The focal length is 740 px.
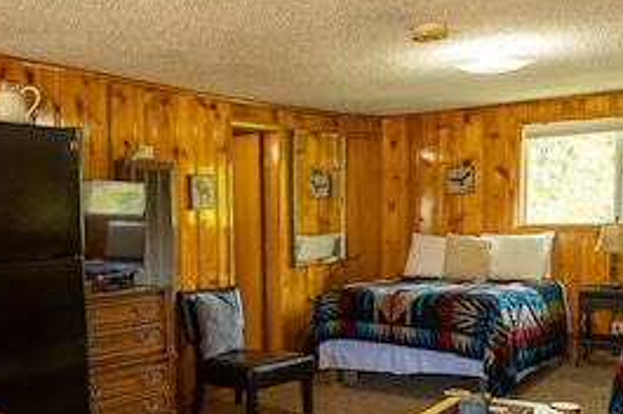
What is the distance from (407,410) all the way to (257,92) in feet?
7.90

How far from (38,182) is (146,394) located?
4.82ft

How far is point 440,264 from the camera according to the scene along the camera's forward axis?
672 centimetres

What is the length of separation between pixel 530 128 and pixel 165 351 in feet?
13.8

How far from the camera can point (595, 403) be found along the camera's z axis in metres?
5.17

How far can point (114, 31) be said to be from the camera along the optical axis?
11.4 feet

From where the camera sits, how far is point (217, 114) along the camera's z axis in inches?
212

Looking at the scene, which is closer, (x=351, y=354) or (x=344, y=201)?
(x=351, y=354)

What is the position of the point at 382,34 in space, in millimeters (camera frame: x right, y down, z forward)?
(316, -848, 3959)

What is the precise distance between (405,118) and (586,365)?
269cm

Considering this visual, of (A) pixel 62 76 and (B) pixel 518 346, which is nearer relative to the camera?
(A) pixel 62 76

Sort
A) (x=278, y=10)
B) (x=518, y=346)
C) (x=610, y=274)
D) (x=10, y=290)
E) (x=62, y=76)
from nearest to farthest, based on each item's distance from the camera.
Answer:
(x=10, y=290) → (x=278, y=10) → (x=62, y=76) → (x=518, y=346) → (x=610, y=274)

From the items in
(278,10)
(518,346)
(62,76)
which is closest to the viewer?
(278,10)

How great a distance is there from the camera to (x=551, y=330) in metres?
6.06

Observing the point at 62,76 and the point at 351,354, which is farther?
the point at 351,354

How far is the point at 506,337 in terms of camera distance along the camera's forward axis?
518 centimetres

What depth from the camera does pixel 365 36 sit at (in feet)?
13.1

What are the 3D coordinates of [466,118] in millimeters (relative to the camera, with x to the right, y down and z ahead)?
(1319, -758, 7183)

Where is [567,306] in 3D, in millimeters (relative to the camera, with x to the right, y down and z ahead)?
(2051, 858, 6626)

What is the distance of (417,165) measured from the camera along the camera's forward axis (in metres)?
7.41

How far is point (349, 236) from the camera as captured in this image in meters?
6.97

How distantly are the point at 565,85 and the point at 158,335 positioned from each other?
3.72m

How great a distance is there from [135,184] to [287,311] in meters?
2.23
